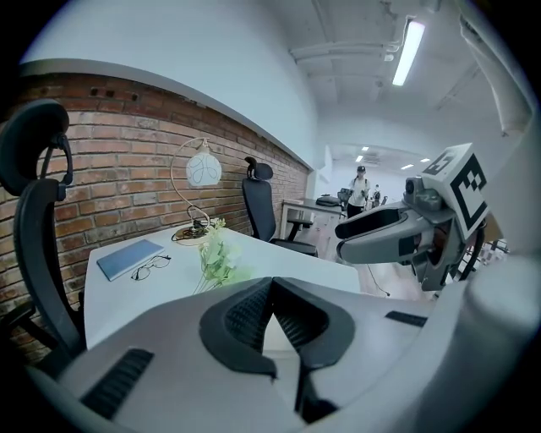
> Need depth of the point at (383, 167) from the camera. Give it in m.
About 3.48m from the camera.
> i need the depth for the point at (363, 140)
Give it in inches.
Its depth is about 84in.
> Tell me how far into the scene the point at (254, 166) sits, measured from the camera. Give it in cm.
It's roughly 82cm from the lens.
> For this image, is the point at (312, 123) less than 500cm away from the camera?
yep
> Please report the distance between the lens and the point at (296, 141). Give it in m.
Depth: 1.51m.
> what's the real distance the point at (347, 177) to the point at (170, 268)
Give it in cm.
My estimate is 508cm.
